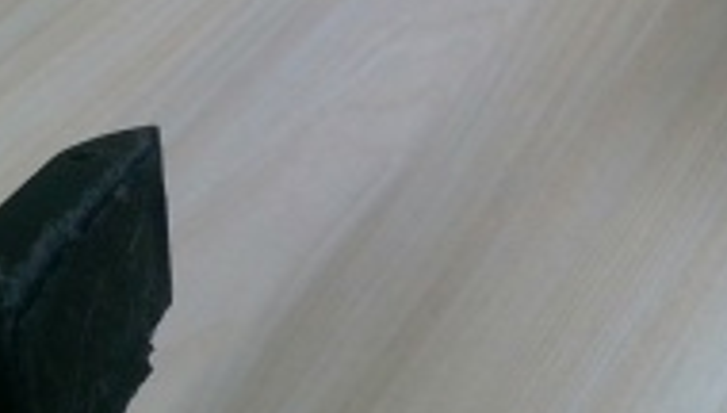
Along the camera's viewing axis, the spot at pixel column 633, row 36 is 29 centimetres out.
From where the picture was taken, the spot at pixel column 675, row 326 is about 25 centimetres away.
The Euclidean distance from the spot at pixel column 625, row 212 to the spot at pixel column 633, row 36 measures 7 centimetres.
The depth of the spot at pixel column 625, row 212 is 26 centimetres.
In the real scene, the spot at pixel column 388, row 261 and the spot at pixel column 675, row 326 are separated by 9 centimetres, point to point.
